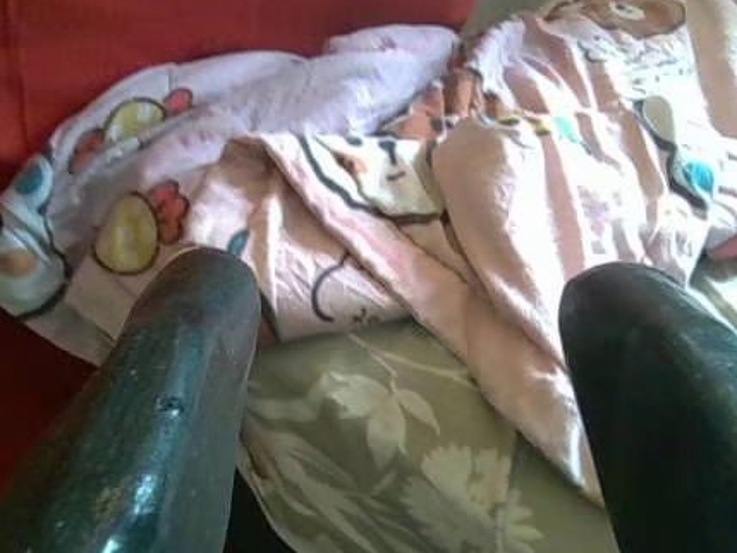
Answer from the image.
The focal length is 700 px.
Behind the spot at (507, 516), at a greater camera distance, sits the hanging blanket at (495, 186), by 73 millimeters.
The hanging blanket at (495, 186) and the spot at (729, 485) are 472 millimeters apart.
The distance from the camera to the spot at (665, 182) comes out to 577 millimeters.
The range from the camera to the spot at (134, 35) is 586 millimeters.
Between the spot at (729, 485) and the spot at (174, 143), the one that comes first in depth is the spot at (729, 485).
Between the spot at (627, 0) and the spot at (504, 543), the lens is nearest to the spot at (504, 543).
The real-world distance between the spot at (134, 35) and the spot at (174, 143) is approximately 100 millimeters.
